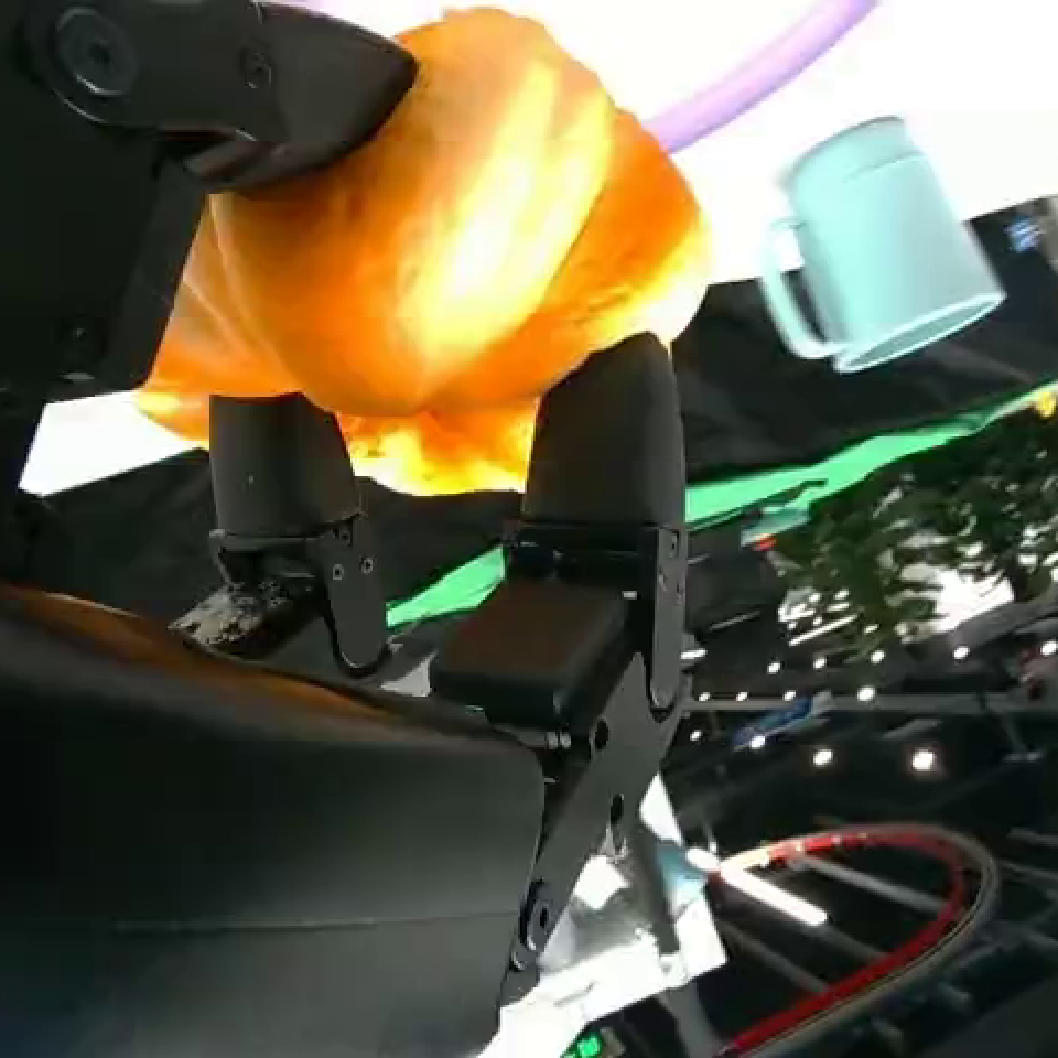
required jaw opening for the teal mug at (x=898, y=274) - 9 centimetres.
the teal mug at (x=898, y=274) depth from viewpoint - 39 centimetres.
